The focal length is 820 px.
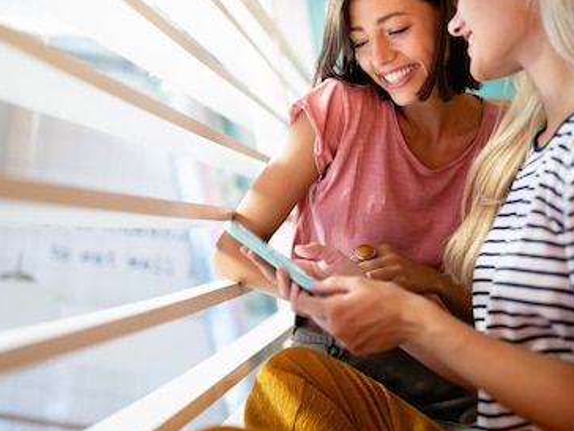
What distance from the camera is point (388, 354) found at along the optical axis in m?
1.27

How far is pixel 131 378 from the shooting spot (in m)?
3.31

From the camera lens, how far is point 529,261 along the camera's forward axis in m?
0.82

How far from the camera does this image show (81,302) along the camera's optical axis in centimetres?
338

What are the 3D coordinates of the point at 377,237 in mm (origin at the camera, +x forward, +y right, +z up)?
(1363, 152, -37)

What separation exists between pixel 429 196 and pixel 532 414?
66cm

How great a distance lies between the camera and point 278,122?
1680 mm

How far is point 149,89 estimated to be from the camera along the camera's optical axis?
3.26 meters

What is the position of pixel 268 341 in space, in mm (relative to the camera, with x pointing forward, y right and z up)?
(1338, -30, -206)

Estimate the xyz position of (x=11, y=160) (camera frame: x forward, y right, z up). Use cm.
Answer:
(345, -117, 23)

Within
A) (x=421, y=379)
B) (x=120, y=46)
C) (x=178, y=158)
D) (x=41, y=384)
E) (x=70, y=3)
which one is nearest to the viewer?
(x=70, y=3)

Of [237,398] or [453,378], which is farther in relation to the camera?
[237,398]

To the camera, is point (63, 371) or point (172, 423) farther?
point (63, 371)

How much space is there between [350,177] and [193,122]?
39cm

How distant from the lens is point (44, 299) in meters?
2.57

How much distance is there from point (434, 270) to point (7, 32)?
0.78 metres

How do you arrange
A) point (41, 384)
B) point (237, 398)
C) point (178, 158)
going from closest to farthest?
point (237, 398) → point (178, 158) → point (41, 384)

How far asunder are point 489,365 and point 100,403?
2.82 metres

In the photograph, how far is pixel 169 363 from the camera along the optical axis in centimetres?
329

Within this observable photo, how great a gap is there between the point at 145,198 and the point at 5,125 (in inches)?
110

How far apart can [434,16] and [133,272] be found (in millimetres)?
2280

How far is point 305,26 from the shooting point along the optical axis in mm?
3338

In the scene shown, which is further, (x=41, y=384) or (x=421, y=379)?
(x=41, y=384)
